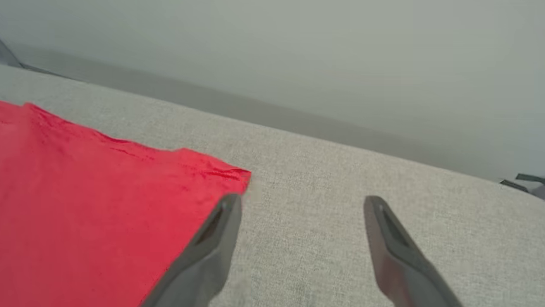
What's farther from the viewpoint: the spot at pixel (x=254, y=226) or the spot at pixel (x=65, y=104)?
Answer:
spot at pixel (x=65, y=104)
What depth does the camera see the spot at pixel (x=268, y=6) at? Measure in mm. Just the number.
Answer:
401
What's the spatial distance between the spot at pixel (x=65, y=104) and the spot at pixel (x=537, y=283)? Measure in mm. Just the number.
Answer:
512
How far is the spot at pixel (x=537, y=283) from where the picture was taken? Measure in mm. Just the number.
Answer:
261
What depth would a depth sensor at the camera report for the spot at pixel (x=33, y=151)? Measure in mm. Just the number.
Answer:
311
